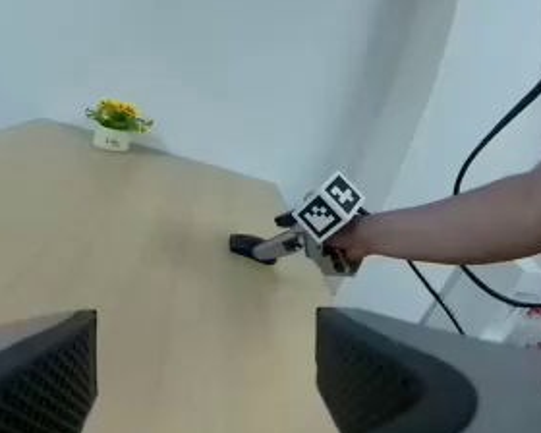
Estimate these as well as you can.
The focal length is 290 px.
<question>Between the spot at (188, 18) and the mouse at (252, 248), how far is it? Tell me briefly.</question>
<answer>Somewhere around 86.1 centimetres.</answer>
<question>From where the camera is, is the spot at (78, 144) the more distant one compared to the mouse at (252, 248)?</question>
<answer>yes</answer>
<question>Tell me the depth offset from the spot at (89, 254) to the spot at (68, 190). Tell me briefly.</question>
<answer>13.4 centimetres more distance.</answer>
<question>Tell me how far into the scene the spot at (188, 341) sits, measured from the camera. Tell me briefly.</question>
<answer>Its depth is about 38.6 centimetres.</answer>
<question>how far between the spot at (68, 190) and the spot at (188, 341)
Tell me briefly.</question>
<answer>The distance is about 46.7 centimetres.</answer>
